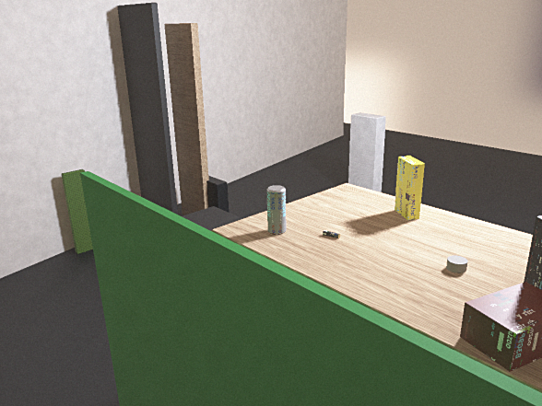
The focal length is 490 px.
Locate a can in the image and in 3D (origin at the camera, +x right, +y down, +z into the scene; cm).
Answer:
[276, 209], at (1.4, 1.8, 136.4)

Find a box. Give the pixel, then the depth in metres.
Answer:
(409, 187), 1.441 metres

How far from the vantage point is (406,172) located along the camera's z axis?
1.456m

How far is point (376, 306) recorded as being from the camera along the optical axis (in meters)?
1.038

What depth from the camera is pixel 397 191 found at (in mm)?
1521

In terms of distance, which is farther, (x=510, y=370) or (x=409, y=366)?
(x=510, y=370)

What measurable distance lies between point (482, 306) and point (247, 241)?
2.144ft

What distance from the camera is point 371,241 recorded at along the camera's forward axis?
1.339 meters

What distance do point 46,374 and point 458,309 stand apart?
5.881 feet

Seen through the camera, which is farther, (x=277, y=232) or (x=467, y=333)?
(x=277, y=232)

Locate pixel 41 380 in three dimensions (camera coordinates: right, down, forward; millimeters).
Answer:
(-963, 748, 2040)

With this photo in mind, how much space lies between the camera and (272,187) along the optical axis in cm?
137.5

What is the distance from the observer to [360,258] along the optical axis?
4.093 feet

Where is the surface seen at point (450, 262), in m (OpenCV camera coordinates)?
(0.428, 0.143, 1.167)

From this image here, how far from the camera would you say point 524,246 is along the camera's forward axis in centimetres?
129.2

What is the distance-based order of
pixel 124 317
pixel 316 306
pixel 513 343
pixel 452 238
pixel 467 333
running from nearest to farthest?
pixel 316 306 < pixel 513 343 < pixel 467 333 < pixel 124 317 < pixel 452 238

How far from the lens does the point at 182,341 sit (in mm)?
952

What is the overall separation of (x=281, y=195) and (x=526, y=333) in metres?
0.709

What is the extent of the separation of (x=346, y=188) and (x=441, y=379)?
1291mm

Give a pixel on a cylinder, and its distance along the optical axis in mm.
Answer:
[456,264], 1157 mm
